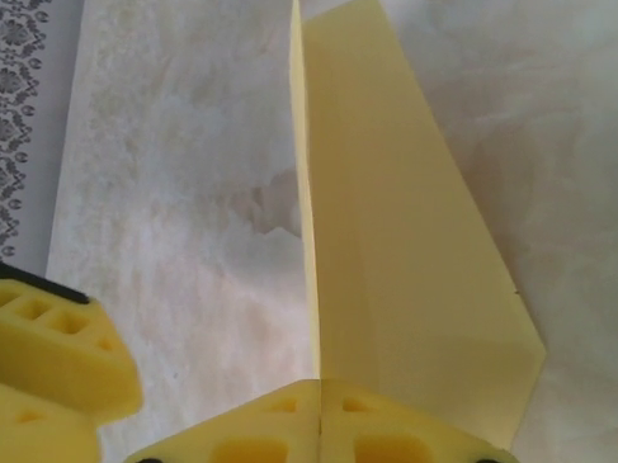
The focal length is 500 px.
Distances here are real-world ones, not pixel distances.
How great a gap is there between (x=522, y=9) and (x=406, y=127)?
43 mm

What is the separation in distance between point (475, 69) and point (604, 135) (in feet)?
0.137

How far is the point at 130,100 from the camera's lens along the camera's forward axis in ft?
1.308

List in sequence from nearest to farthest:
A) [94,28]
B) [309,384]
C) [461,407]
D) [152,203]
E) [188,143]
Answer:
[309,384] → [461,407] → [188,143] → [152,203] → [94,28]

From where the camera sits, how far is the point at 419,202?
0.137m

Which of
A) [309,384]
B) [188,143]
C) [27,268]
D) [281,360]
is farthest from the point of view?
[27,268]

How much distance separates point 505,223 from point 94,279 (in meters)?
0.385

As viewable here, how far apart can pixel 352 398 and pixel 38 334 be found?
0.093 metres

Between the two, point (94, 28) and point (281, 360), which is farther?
point (94, 28)

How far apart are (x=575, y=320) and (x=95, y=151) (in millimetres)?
456

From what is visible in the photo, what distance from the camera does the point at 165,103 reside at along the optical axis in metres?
0.330

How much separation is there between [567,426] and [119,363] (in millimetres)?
111

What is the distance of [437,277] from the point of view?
0.130 m

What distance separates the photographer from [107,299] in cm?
39.5

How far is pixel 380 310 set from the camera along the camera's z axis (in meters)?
0.137

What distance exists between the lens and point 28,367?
0.131m

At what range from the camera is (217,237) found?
250mm

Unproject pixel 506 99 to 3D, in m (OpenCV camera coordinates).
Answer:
(0.051, -0.034, 0.126)

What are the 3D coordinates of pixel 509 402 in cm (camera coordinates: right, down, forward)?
(4.7, 4.0, 11.7)

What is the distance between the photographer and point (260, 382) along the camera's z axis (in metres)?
0.206

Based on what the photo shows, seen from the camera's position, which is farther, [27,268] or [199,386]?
[27,268]

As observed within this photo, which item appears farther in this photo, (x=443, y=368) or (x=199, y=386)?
(x=199, y=386)

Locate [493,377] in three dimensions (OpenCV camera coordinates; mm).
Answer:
(44, 35, 120)
